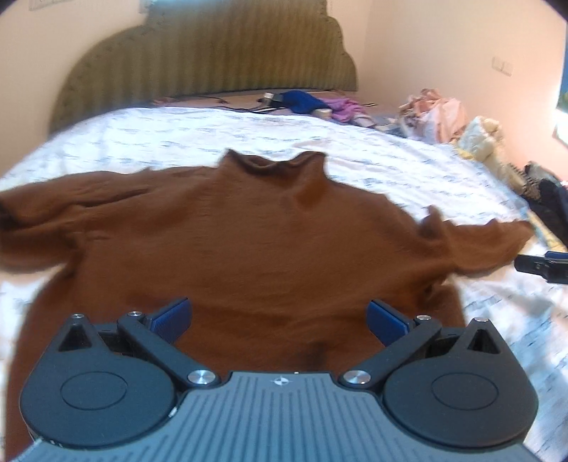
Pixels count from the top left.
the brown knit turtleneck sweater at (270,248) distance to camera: 0.264 m
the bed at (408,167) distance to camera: 0.506 m
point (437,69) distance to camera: 1.485 m
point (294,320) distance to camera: 0.204 m
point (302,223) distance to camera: 0.305 m
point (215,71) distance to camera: 0.998 m
